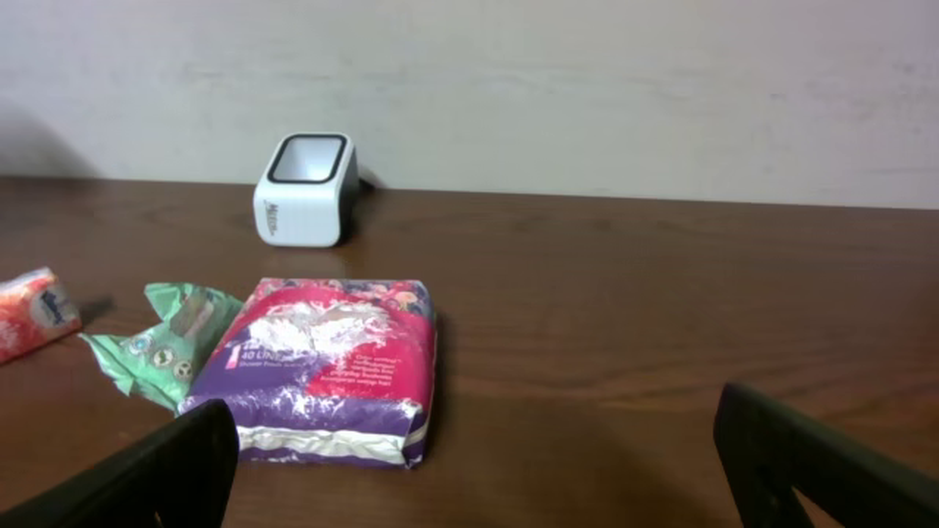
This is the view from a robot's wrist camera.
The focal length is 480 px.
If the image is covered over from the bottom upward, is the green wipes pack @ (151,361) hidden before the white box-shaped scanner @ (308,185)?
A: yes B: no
A
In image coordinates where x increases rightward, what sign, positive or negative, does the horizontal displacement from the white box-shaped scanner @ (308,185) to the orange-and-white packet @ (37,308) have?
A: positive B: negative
B
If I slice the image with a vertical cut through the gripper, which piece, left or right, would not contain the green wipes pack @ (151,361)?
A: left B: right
B
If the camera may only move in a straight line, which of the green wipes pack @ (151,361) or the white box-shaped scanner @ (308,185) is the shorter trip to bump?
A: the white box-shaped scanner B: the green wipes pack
B
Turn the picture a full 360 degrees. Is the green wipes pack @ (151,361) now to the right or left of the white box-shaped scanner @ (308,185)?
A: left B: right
A
